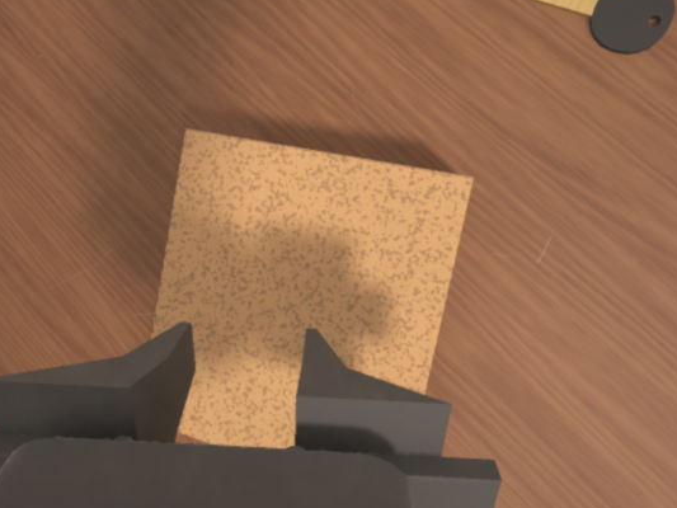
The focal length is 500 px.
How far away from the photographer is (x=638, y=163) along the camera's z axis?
194 mm

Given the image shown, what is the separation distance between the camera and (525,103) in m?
0.202

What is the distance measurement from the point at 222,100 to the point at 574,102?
153 mm

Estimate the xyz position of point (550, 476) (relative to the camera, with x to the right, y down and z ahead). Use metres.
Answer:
(0.086, 0.091, 0.207)

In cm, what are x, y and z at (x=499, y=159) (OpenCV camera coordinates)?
(6.6, -3.9, 20.6)

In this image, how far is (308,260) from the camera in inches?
7.14

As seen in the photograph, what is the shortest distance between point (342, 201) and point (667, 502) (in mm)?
171

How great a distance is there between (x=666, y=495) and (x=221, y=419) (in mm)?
174

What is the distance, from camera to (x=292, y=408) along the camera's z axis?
18.6 centimetres

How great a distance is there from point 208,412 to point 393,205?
0.108 metres

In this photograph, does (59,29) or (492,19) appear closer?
(492,19)

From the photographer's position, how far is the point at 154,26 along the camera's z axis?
0.793ft

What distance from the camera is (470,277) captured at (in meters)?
0.211

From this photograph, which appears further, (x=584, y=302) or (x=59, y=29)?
(x=59, y=29)

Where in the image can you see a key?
[616, 12]

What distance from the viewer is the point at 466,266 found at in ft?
0.693

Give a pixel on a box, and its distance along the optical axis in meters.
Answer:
(299, 269), 0.182 meters

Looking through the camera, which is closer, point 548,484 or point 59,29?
point 548,484

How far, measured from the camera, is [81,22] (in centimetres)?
25.2
